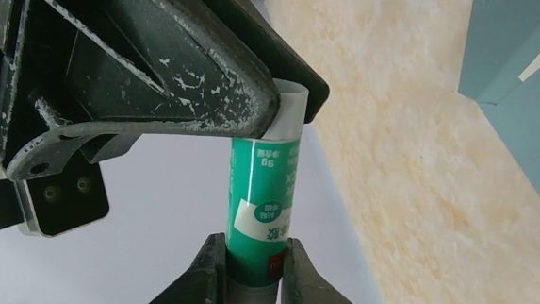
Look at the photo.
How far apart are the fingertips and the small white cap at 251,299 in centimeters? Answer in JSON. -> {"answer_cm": 2.5}
